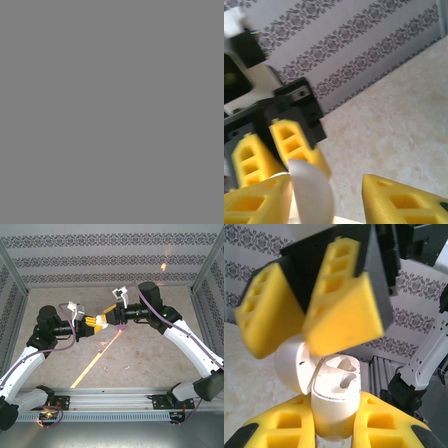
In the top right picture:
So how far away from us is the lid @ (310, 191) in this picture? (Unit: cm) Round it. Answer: Around 9 centimetres
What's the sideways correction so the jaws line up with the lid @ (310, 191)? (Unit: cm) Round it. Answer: Left 1 centimetre
